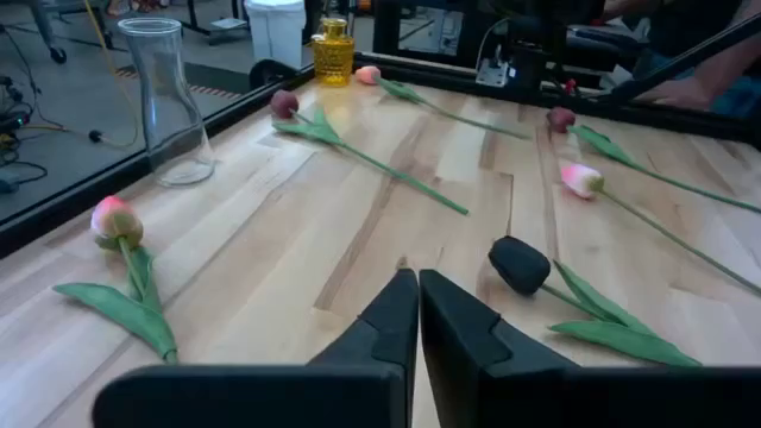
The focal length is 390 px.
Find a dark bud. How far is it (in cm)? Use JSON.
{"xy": [519, 262], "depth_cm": 28.4}
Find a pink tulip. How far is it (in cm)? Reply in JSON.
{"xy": [583, 178], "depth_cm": 41.1}
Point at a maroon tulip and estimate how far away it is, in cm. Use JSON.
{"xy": [283, 102], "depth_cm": 51.4}
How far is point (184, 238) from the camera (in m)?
0.316
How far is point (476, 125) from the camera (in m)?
0.570
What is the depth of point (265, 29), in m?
3.045
